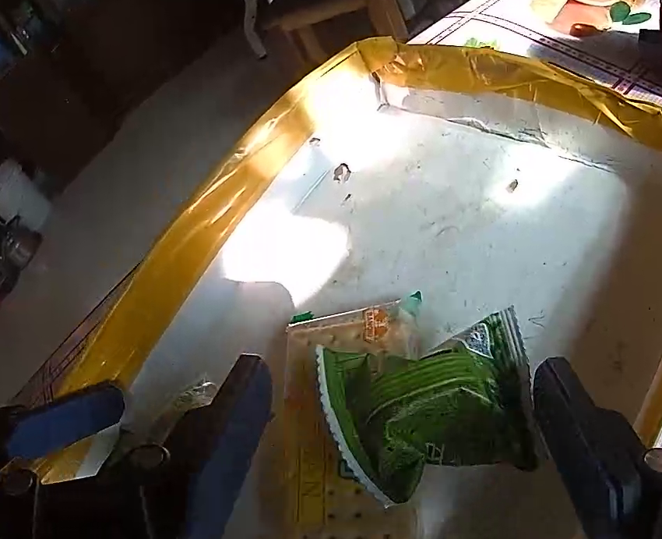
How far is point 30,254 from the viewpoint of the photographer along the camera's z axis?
7.144 ft

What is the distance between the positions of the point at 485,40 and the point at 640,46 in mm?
100

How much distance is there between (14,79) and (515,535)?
2.868m

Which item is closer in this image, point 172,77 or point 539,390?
point 539,390

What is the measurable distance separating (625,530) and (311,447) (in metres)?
0.110

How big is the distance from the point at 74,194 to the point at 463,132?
2.592m

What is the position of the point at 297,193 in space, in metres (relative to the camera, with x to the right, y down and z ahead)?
(-0.017, -0.037, 0.238)

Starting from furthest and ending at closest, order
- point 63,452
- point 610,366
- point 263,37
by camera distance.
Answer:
1. point 263,37
2. point 63,452
3. point 610,366

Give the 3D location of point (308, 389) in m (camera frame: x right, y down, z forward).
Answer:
(-0.009, 0.043, 0.167)

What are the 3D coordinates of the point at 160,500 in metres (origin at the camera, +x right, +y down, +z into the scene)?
(-0.031, 0.041, 0.075)

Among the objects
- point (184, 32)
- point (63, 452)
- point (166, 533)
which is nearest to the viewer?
point (166, 533)

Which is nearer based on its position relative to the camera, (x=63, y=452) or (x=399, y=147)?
(x=63, y=452)

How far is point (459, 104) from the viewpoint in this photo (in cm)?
21.6

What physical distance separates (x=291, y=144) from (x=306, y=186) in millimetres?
24

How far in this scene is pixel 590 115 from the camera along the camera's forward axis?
0.561ft

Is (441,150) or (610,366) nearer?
(610,366)

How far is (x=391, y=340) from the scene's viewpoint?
16.2 cm

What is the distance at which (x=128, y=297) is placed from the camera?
0.195 m

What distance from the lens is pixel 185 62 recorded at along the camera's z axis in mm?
2631

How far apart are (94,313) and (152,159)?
2.004m

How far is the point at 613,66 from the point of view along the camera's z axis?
21.7 centimetres

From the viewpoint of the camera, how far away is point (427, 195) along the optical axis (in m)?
0.213

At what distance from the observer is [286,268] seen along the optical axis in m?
0.225
